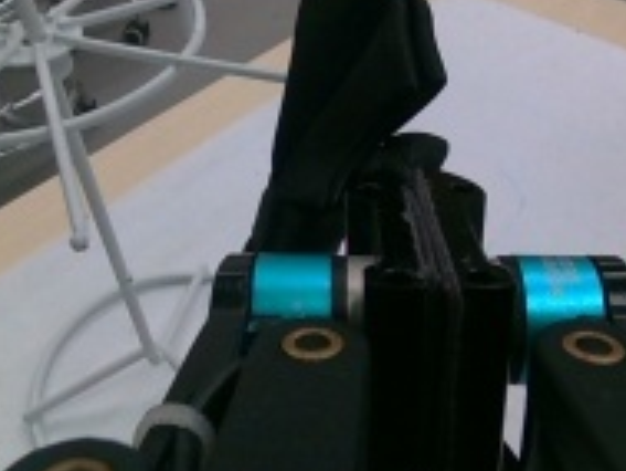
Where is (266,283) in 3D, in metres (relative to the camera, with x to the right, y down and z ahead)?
(-0.006, 0.006, 0.089)

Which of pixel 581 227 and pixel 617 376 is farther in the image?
pixel 581 227

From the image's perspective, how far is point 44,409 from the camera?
0.358 meters

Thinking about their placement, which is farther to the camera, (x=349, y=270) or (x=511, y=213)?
(x=511, y=213)

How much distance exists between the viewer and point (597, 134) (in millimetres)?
491

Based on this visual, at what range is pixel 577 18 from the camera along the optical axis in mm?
635

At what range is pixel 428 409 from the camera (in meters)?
0.085

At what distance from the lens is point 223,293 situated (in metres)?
0.091

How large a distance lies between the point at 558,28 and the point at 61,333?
0.456 meters

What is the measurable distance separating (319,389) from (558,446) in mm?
24

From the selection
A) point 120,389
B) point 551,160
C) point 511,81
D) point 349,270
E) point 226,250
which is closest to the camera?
point 349,270

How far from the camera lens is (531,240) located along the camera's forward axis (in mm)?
425

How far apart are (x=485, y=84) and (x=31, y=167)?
122.1cm

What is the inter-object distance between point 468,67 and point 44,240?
0.334 meters

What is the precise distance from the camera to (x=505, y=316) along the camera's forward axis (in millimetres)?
81

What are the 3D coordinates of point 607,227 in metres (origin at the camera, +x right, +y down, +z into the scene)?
(0.179, -0.005, 0.430)

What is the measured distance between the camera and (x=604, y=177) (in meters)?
0.461

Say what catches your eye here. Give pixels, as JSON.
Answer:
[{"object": "band", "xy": [356, 71]}]
